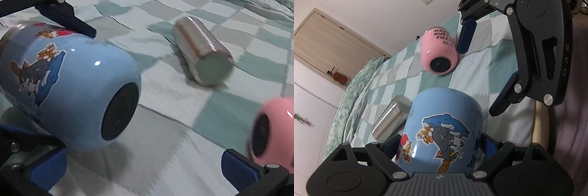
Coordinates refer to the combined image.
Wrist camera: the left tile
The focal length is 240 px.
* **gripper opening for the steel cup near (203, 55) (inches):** 2.4
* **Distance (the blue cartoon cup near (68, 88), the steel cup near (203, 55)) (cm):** 22.5
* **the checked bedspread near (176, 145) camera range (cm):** 23.5
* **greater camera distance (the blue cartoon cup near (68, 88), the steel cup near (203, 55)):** steel cup
